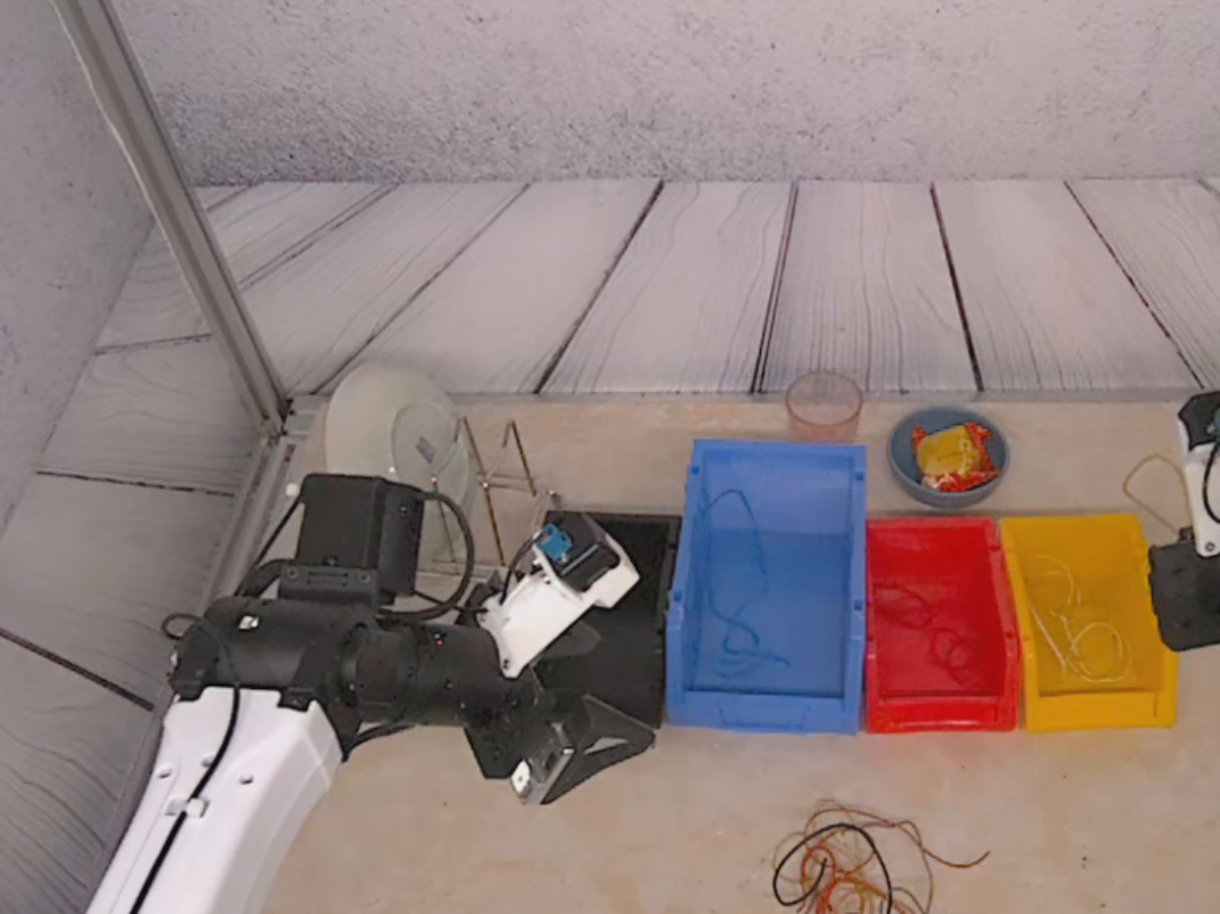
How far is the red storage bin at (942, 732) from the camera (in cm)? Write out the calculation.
Real size ≈ 12.5 cm
Endpoints: (865, 734), (1018, 731)
Size in the image = √((1018 - 865)² + (734 - 731)²) = 153 px
Focal length ≈ 1200 px
Distance = focal length × real size / size in the image = 1200 × 12.5 / 153 = 98.0 cm
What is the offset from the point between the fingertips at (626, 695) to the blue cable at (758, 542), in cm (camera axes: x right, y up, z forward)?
7.8, 7.9, 35.6
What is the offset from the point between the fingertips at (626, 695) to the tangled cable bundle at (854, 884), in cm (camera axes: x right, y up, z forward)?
15.1, -16.1, 12.9
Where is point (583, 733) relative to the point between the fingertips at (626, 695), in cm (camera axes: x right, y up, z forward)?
-1.1, -0.4, -9.8
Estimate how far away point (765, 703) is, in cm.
96.0
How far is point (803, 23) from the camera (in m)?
0.971
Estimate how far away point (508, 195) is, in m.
1.093
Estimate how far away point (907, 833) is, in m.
0.910
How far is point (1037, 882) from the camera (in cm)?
90.4
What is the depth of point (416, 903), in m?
0.896
